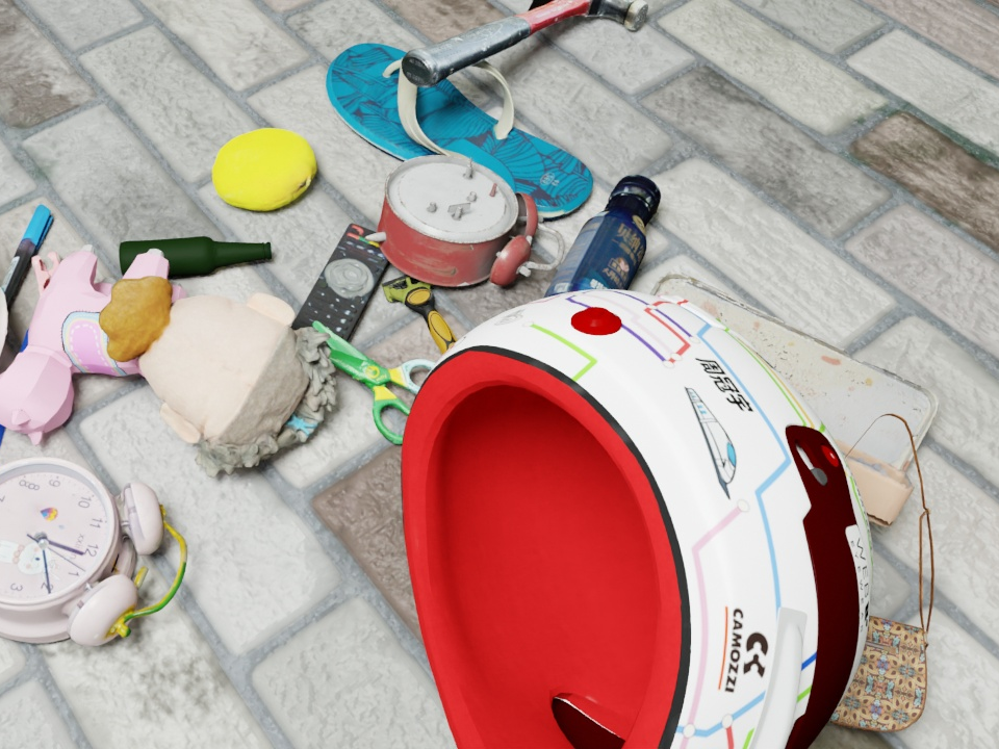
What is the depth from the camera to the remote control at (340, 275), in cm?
77.4
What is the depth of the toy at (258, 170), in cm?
84.3
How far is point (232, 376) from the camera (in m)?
0.638
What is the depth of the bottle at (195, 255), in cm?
79.1
